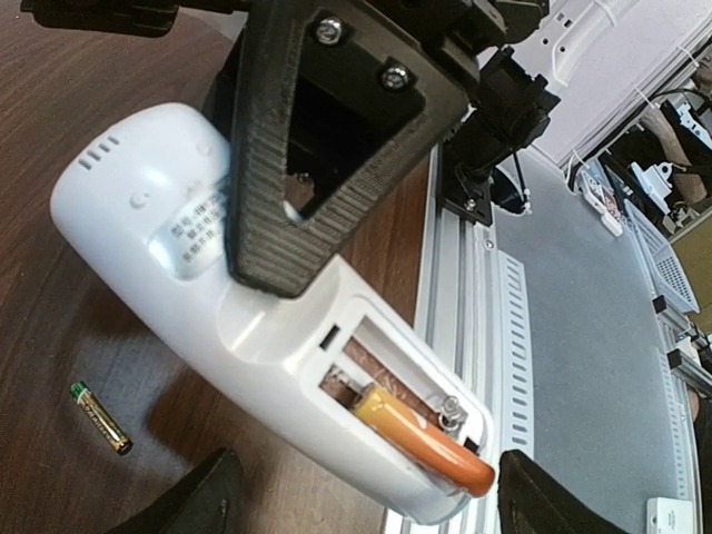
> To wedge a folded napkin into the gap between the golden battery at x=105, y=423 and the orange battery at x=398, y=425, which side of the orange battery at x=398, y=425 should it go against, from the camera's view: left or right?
left
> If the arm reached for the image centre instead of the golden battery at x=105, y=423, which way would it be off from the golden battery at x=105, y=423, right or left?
right
